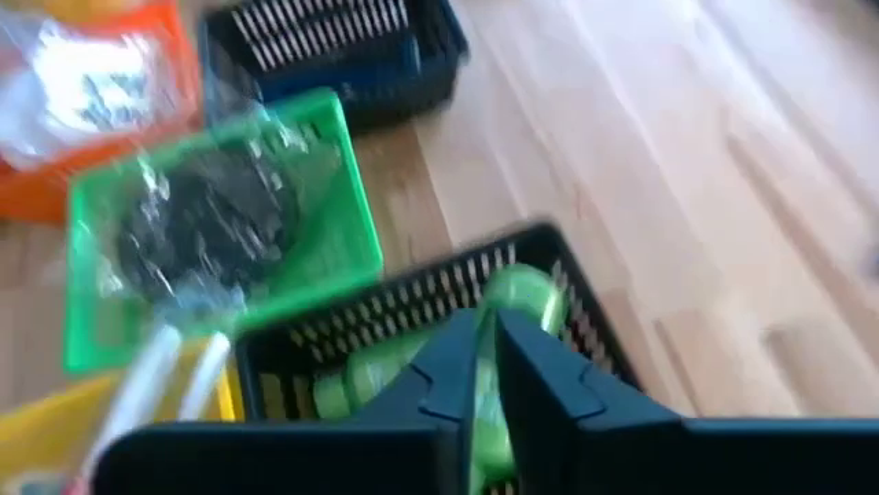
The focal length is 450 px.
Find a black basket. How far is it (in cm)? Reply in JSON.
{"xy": [379, 48], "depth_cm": 32.7}
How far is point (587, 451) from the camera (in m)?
0.054
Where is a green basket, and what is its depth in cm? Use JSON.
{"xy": [334, 263], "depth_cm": 26.0}
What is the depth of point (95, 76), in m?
0.265
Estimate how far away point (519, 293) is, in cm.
19.3
